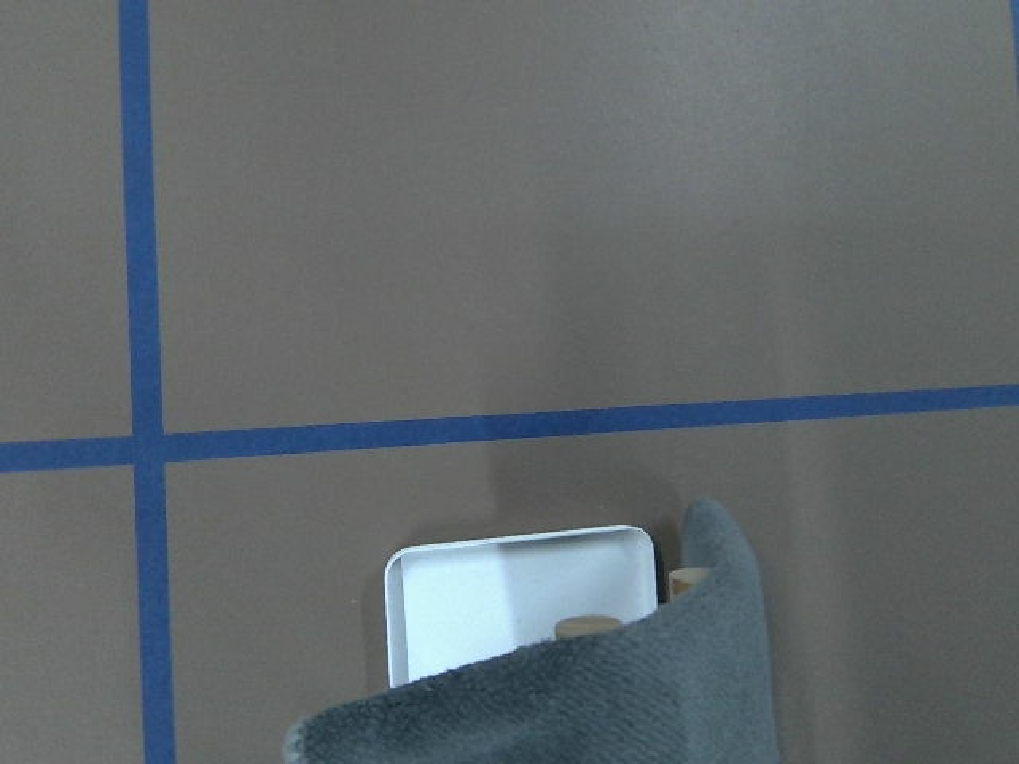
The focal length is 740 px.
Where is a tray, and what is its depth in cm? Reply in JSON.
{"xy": [510, 599], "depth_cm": 28.4}
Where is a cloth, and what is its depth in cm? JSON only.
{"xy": [604, 701], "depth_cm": 16.6}
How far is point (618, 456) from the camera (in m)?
0.300
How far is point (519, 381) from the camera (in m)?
0.292
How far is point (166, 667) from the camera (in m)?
0.258
